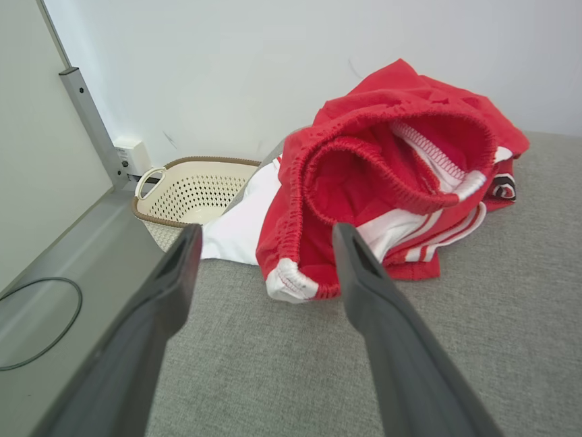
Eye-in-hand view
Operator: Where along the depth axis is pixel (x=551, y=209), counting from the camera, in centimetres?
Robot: 25.1
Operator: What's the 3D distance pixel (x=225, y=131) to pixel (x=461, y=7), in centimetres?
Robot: 44.7
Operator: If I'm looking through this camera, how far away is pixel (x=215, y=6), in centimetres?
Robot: 55.1
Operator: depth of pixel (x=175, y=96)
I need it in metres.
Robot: 0.673
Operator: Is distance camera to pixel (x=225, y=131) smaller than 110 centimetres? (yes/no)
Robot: Yes
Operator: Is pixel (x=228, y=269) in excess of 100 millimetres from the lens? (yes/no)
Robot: Yes
